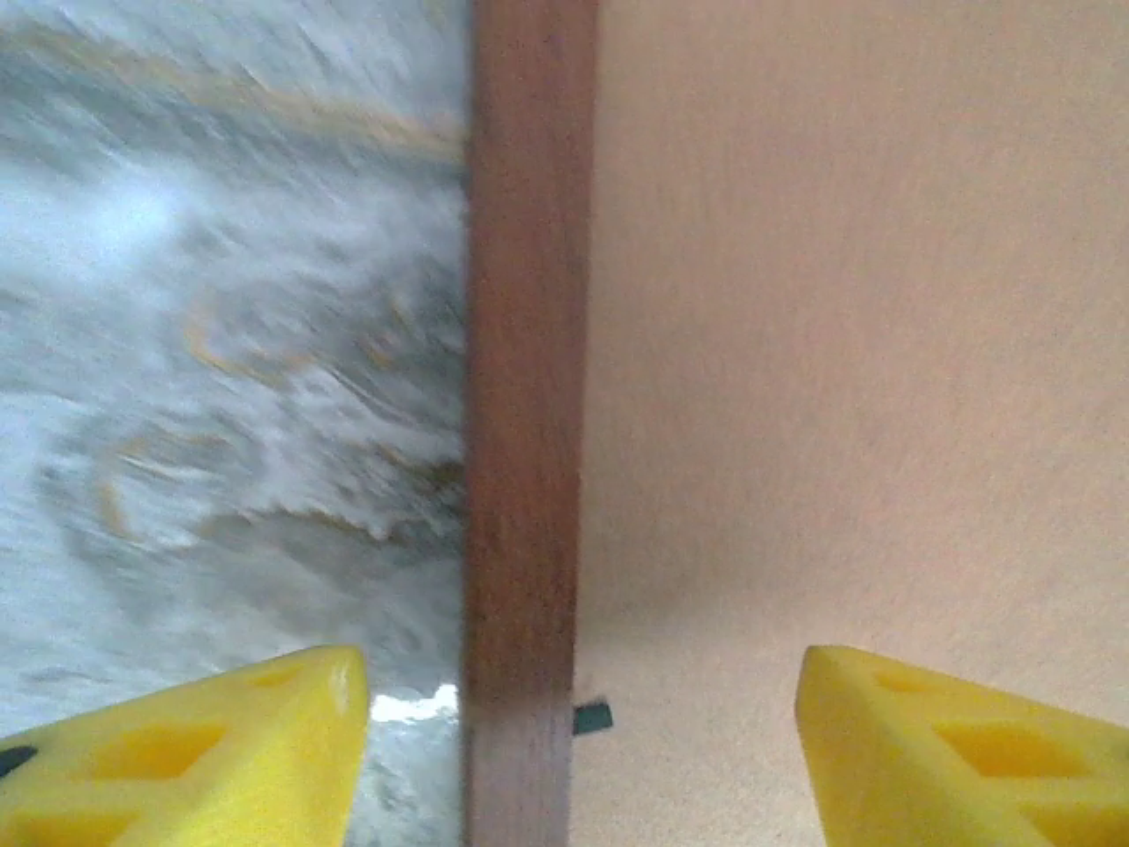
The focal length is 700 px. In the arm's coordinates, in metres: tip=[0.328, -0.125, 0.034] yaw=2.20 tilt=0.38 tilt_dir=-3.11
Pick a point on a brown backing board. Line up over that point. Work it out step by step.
Brown backing board: at (535, 44)
Where the gripper would land: (563, 641)
Error right in the picture: about -0.003 m
Error up in the picture: about 0.085 m
Picture right, in the arm's axes = (cos(yaw), sin(yaw)) = (cos(2.20), sin(2.20)) = (-0.589, 0.808)
Picture up, in the arm's axes = (-sin(yaw), cos(yaw)) = (-0.808, -0.589)
Move = error right * picture right + error up * picture up = -0.003 * (-0.589, 0.808) + 0.085 * (-0.808, -0.589) = (-0.067, -0.052) m
New position = tip + move = (0.328, -0.125) + (-0.067, -0.052) = (0.261, -0.177) m
Length of the move = sqrt((-0.067)^2 + (-0.052)^2) = 0.085 m
Lined up before moving (within 0.02 m)? 0.085 >= 0.02, so no
